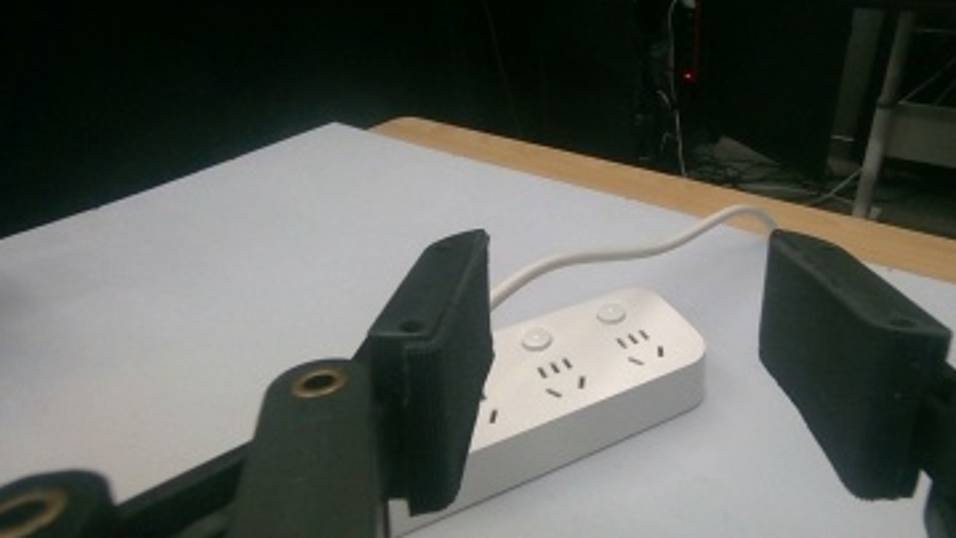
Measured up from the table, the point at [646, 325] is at 3.1 cm.
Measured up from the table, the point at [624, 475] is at 0.0 cm.
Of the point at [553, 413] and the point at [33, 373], the point at [33, 373] is lower.
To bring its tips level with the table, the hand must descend 15.8 cm.
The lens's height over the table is 21.9 cm.
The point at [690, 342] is 3.1 cm above the table.
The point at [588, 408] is 2.8 cm above the table.
